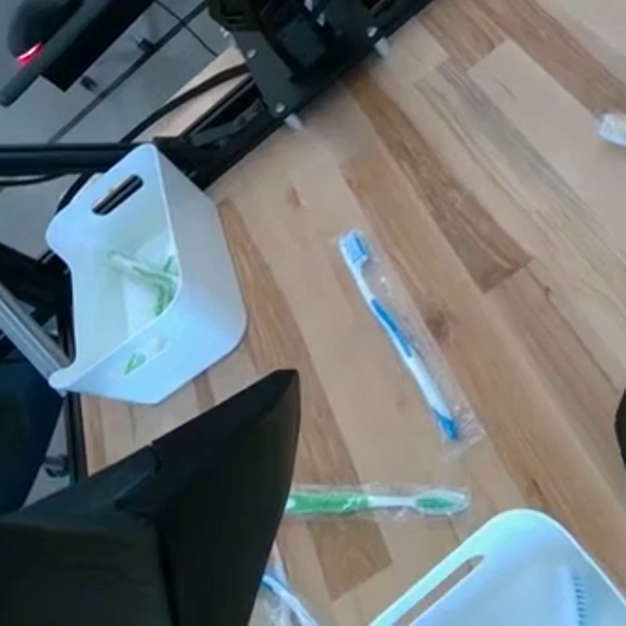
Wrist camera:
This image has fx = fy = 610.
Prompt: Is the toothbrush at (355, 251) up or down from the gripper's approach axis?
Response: down

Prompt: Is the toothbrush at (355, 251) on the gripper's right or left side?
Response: left

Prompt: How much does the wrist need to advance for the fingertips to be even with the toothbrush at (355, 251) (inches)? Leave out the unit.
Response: 13.9

